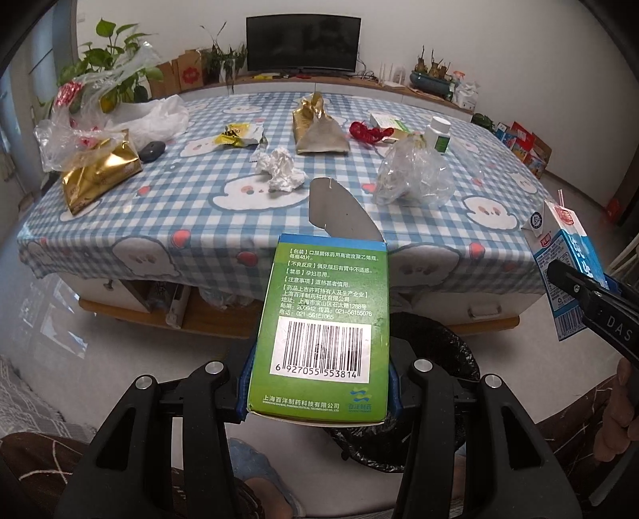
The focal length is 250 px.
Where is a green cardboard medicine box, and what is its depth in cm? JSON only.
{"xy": [323, 319], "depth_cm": 8.4}
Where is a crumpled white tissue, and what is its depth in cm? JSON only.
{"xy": [279, 168], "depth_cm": 27.9}
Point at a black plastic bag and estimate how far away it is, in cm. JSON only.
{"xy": [452, 341], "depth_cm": 39.0}
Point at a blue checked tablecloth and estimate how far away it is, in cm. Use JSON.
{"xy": [191, 208], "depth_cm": 26.4}
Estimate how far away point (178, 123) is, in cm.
39.8
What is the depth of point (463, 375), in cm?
35.6
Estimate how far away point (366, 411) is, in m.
0.068
